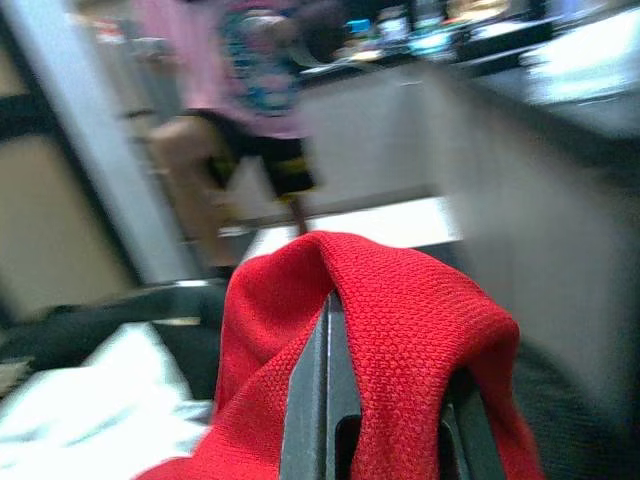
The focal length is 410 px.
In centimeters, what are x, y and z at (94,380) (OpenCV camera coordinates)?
(-21.3, 14.0, 37.8)

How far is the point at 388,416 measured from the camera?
6.4cm

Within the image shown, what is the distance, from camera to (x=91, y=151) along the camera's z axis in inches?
39.90

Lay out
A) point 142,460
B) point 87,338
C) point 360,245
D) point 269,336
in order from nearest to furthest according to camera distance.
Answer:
point 360,245 < point 269,336 < point 142,460 < point 87,338

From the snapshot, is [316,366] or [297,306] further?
[297,306]

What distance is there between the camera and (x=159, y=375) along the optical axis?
1.254 feet

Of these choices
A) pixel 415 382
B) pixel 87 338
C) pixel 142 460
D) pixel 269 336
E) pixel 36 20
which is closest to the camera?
pixel 415 382

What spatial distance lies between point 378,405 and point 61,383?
425mm

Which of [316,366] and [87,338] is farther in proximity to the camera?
[87,338]

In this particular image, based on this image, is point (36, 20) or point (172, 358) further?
point (36, 20)

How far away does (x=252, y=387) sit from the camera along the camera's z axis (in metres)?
0.115

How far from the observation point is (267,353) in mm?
132

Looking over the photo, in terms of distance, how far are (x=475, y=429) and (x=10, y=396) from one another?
0.474m

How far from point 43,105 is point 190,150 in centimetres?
35.9

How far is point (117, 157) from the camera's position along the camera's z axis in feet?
3.564

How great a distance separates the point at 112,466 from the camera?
0.321 meters

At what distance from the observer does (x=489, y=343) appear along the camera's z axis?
0.241ft

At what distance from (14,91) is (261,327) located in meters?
1.050

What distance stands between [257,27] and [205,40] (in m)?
0.148

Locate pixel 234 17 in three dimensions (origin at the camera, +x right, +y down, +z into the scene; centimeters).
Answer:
(-22.4, -56.5, 105.2)

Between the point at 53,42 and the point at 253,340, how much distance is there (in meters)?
1.145

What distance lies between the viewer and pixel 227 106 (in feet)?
3.662

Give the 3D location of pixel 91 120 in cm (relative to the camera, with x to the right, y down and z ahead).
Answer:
(-58.6, -28.9, 102.9)
